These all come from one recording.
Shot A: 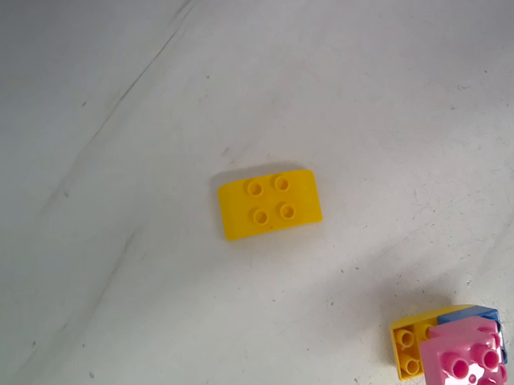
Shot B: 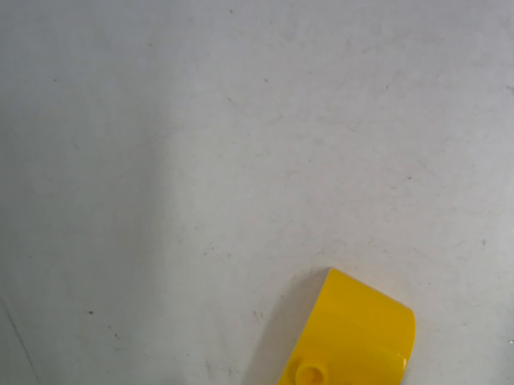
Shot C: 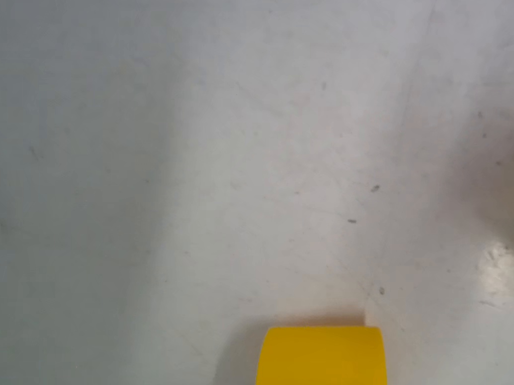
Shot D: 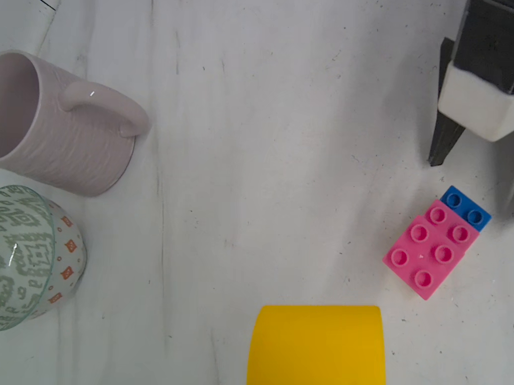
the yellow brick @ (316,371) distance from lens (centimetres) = 7
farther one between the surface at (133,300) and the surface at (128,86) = surface at (128,86)
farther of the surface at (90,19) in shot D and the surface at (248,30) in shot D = surface at (90,19) in shot D
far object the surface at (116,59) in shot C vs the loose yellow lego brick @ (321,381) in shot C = surface at (116,59) in shot C
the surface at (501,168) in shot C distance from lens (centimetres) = 8
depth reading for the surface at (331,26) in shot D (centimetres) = 30
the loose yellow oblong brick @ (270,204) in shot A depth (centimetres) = 20
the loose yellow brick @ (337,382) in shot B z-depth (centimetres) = 9
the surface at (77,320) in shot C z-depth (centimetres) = 11
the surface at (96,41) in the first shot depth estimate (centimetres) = 24
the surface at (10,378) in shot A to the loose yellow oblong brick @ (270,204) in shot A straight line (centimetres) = 17
